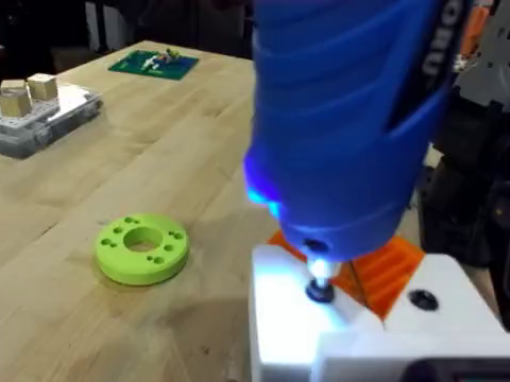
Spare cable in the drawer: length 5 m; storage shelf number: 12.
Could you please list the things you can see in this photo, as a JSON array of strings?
["wooden tabletop", "lime green ring with small holes", "large blue cylindrical object", "white part with dark screws", "orange piece", "clear plastic box", "small wooden blocks", "green board with small items on it"]
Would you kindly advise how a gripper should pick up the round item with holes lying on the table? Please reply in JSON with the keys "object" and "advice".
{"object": "lime green ring", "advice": "Grip it gently by opposite sides of its outer edge, or by its rim through the central hole, and lift it straight up."}
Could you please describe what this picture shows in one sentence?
A blurry blue object and a white part with dark screws are close to the camera, above a wooden table holding a lime green ring, a clear box with small wooden blocks and a green board.
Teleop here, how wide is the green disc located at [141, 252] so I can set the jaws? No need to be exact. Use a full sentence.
In reality, the green disc located at [141, 252] is 3 in wide.
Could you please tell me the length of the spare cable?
It is 5 m.
